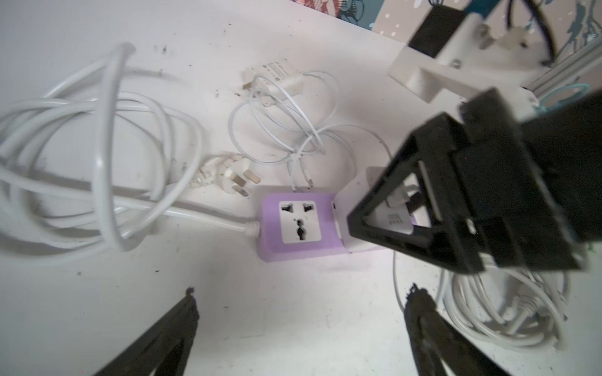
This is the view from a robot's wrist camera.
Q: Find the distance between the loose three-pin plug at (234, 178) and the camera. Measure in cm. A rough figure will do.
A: The estimated depth of the loose three-pin plug at (234, 178) from the camera is 19 cm.
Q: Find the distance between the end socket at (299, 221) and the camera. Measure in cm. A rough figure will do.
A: The estimated depth of the end socket at (299, 221) from the camera is 18 cm.
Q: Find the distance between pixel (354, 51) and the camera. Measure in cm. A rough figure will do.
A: The estimated depth of pixel (354, 51) from the camera is 39 cm.
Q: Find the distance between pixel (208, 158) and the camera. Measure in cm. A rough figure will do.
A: The estimated depth of pixel (208, 158) from the camera is 21 cm.
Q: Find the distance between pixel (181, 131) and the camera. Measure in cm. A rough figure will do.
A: The estimated depth of pixel (181, 131) from the camera is 21 cm.
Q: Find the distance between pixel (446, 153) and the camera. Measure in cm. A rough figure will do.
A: The estimated depth of pixel (446, 153) from the camera is 9 cm.
